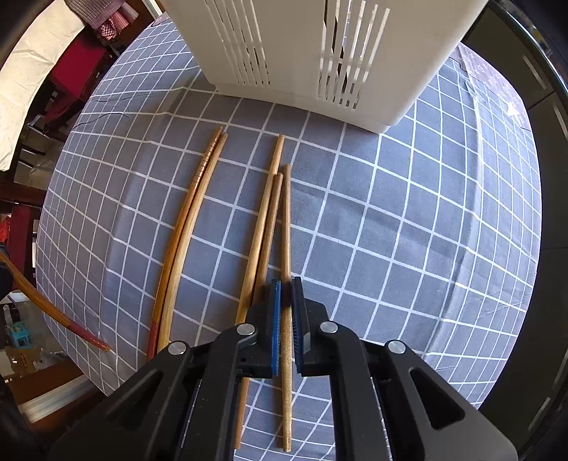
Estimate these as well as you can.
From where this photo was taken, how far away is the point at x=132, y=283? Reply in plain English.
138 mm, roughly.
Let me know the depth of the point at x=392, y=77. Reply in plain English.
Approximately 73 mm.
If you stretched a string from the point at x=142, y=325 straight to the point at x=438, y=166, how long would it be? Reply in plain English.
Straight line: 255 mm.
